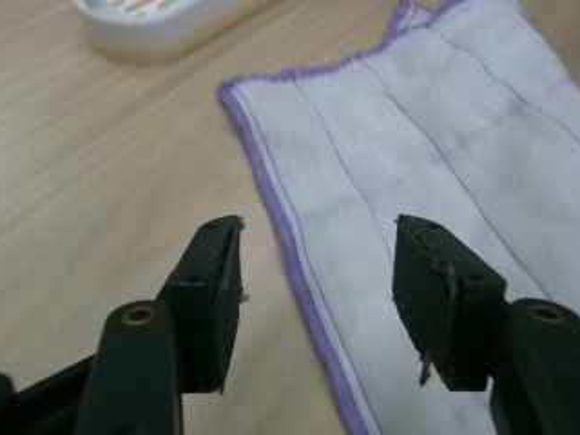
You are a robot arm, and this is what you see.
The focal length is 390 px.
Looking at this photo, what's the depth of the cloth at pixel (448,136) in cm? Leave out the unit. 20.9
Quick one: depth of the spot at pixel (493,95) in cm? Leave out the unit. 23.0
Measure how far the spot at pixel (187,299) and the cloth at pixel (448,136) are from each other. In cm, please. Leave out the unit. 18.2
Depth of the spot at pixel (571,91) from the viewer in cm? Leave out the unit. 23.9
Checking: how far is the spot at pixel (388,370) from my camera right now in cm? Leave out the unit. 14.5
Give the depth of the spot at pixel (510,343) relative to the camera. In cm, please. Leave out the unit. 6.5
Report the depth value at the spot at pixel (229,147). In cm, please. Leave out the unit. 19.1
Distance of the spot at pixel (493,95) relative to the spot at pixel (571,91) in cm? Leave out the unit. 5.3
